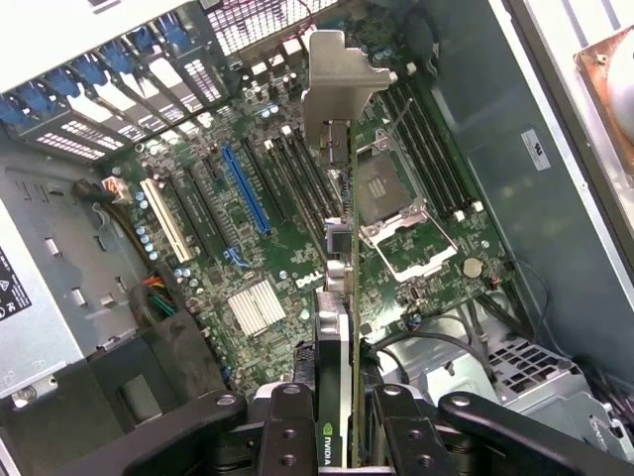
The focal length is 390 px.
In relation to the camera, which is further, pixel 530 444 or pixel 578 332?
pixel 578 332

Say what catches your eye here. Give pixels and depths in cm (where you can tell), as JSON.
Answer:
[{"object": "green motherboard", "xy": [297, 239], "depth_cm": 38.5}, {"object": "gpu", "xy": [346, 297]}, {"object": "empty CPU socket", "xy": [394, 208], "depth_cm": 38.5}]

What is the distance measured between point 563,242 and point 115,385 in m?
0.329

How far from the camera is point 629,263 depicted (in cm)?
24.5

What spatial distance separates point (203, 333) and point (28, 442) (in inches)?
6.24

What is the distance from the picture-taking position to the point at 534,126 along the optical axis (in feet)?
0.857

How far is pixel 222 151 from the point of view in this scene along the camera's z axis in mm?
371

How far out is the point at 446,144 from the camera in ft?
1.259

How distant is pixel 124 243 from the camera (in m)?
0.363

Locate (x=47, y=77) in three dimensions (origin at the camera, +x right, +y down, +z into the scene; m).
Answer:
(-0.176, -0.108, 0.253)

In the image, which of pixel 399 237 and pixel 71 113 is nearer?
pixel 71 113

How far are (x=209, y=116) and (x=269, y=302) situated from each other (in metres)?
0.191

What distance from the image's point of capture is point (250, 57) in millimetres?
360

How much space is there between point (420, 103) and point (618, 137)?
0.223 meters

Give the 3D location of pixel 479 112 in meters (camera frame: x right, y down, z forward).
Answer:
(0.138, -0.109, 0.326)

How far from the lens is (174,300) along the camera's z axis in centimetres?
36.0

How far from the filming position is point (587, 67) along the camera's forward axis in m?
0.408

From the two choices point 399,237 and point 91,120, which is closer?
point 91,120
